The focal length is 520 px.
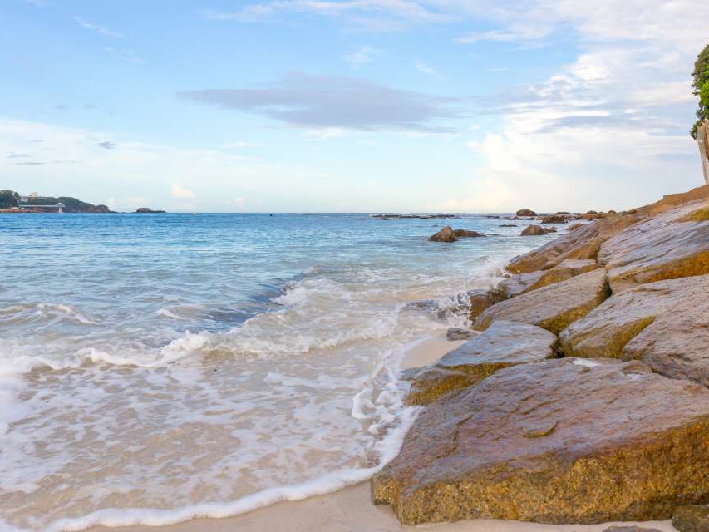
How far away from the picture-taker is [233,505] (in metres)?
3.97

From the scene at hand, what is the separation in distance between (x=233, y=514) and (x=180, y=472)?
89cm

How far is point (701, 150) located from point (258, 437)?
46554mm

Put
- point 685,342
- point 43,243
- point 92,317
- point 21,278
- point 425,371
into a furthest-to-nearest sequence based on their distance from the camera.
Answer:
point 43,243 → point 21,278 → point 92,317 → point 425,371 → point 685,342

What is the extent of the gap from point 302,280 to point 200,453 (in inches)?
498

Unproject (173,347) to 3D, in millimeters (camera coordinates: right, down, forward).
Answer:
(-2837, 1289, 8466)

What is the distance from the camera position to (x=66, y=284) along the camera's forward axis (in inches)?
606

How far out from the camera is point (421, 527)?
11.1ft

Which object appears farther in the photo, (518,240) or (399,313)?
(518,240)

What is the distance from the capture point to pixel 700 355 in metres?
3.88

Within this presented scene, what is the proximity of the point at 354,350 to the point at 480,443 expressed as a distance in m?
4.86

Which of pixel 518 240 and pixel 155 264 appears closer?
pixel 155 264

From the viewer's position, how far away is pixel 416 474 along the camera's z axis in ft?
12.0

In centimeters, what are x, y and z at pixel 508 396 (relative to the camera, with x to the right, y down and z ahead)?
(129, 109, 428)

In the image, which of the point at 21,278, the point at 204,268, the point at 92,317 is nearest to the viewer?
the point at 92,317

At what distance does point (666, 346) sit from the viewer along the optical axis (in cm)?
426

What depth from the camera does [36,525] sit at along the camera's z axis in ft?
13.0

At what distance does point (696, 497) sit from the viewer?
301 cm

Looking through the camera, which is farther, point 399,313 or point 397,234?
point 397,234

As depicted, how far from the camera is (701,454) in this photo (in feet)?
10.0

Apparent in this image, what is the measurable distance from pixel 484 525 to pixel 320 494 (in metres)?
1.36

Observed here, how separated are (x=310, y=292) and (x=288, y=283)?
2851mm

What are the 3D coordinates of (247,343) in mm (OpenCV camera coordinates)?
(-1743, 1273, 8722)
